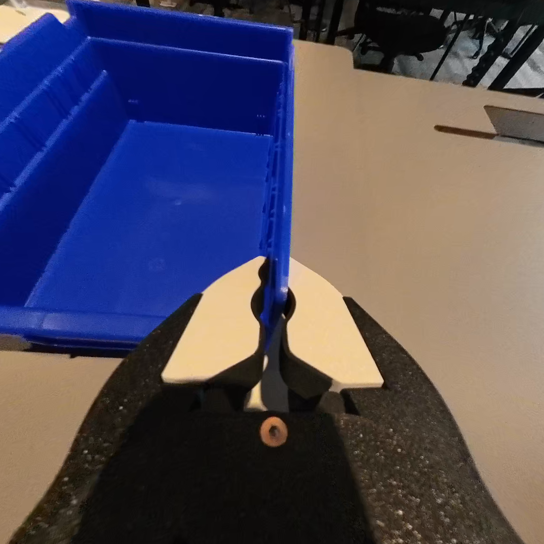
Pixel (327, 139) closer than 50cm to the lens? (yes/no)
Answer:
yes
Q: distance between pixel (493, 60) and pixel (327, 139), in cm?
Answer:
around 208.8cm
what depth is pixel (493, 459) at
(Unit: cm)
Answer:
around 17.7cm
